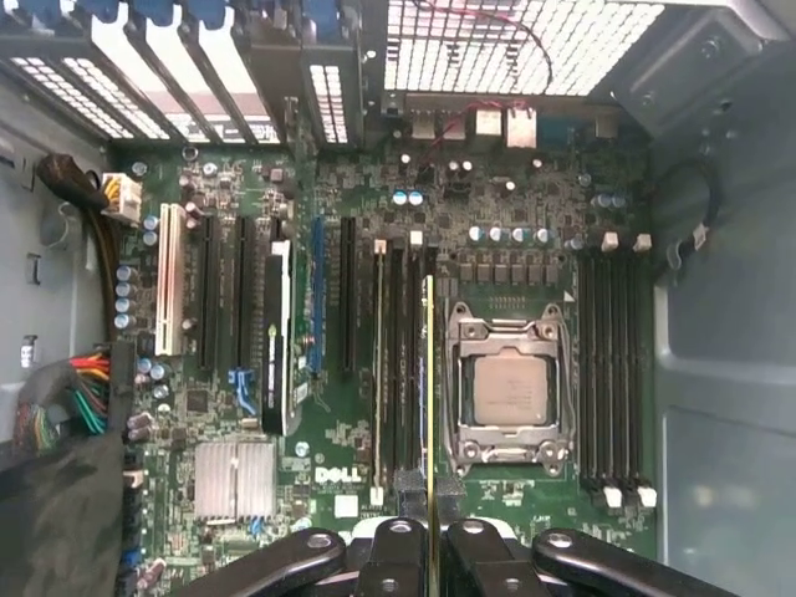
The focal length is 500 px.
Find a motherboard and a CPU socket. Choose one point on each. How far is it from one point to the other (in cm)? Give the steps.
Motherboard: at (396, 322), depth ~ 29.0 cm
CPU socket: at (506, 413), depth ~ 28.6 cm
Gap across the image ~ 8.3 cm
Depth gap = 29.0 - 28.6 = 0.4 cm
Straight-line distance = sqrt(gap across the image**2 + depth gap**2) = sqrt(8.3**2 + 0.4**2) = 8.3 cm
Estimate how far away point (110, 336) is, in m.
0.281
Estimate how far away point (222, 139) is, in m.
0.286
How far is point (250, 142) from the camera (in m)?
0.289
